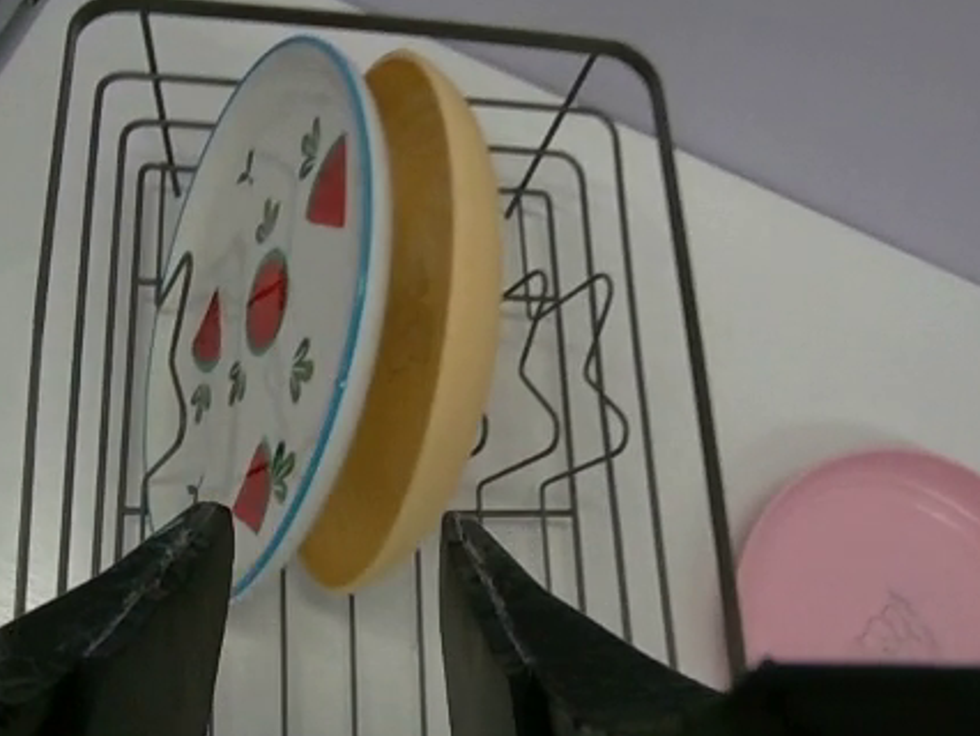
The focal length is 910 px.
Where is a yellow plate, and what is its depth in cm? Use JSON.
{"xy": [440, 339], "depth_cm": 24.8}
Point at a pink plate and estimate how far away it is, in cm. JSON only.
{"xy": [896, 557], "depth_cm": 46.3}
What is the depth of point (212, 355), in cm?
38.1
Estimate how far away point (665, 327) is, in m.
0.485
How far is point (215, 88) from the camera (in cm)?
48.0
